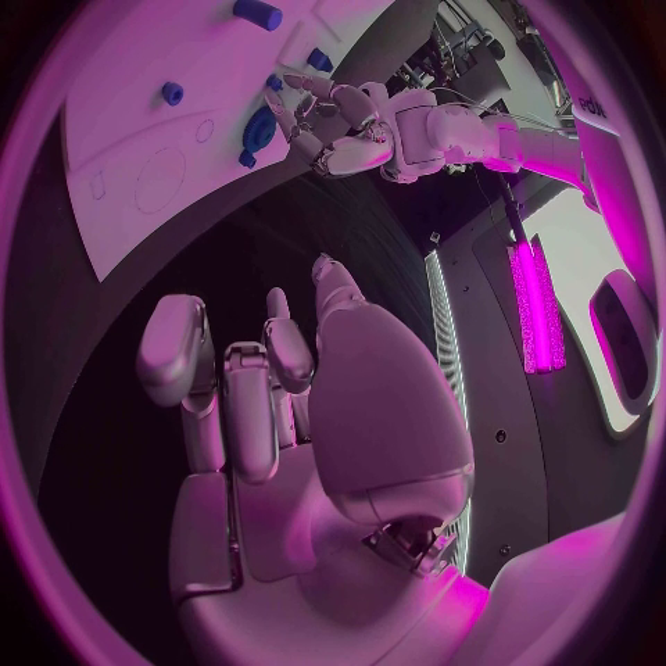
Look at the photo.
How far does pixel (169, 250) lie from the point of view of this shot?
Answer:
About 21.0 centimetres
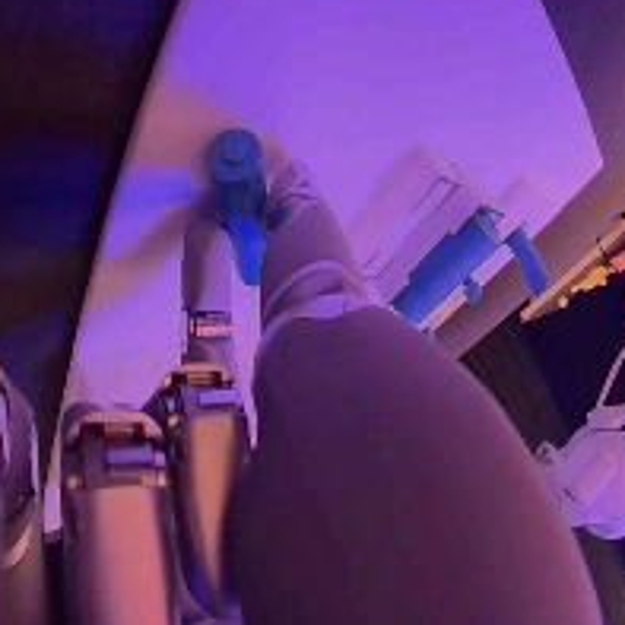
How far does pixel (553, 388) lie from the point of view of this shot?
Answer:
About 247.6 centimetres
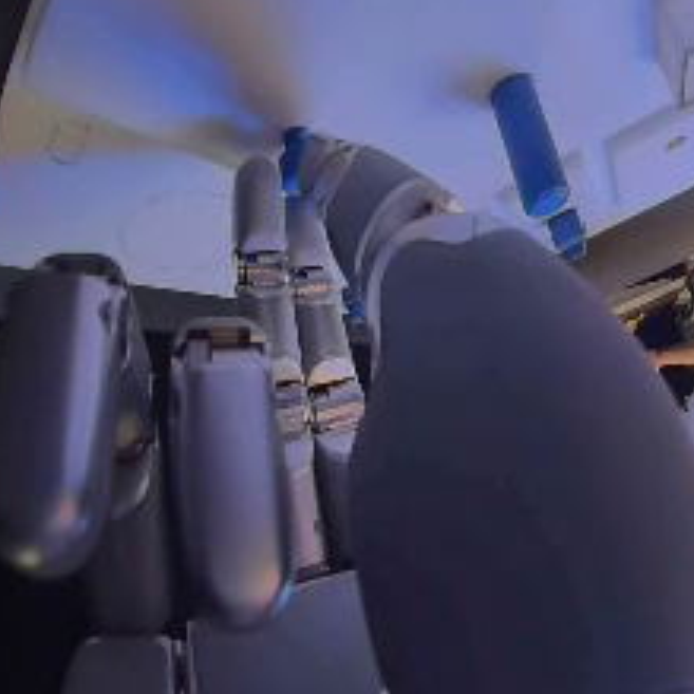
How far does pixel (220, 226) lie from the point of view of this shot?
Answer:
About 19.3 centimetres
